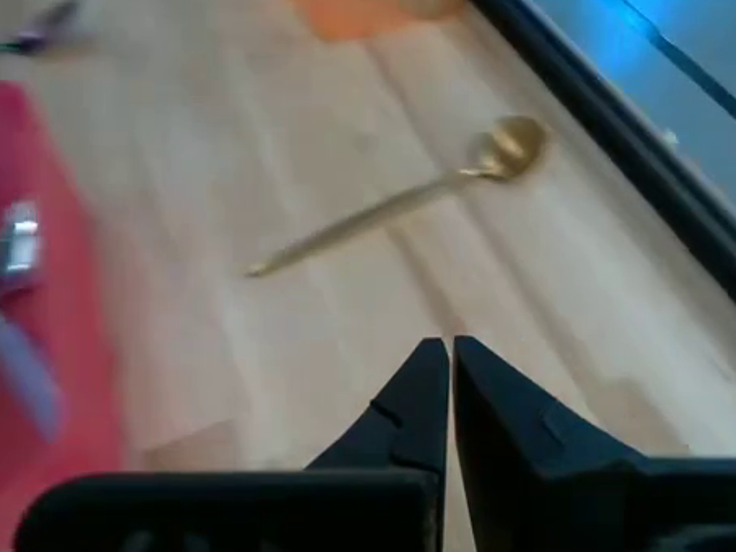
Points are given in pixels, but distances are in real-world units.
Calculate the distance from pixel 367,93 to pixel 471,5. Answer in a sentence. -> As the crow flies, pixel 367,93 to pixel 471,5 is 0.127 m.
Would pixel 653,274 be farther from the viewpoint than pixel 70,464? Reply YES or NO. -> YES
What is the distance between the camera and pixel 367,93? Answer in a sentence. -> Pixel 367,93 lies at roughly 0.334 m from the camera.
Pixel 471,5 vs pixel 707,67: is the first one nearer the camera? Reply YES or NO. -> YES
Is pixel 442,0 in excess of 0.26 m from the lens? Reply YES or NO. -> YES
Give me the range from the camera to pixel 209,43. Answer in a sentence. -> From the lens, pixel 209,43 is about 0.363 m away.
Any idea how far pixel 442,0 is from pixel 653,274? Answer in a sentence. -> Measured point to point, pixel 442,0 and pixel 653,274 are 0.244 m apart.
